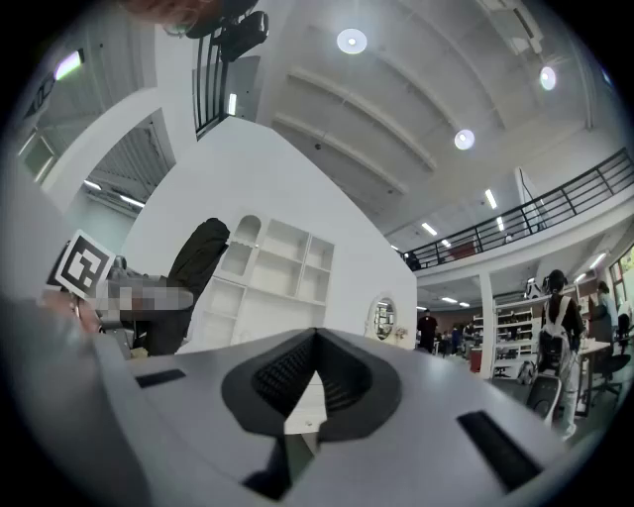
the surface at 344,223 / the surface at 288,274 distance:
1.02 meters
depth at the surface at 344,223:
1.94 meters
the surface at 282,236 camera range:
1.51 meters
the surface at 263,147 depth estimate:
1.68 meters
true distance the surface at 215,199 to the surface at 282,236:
0.77 meters
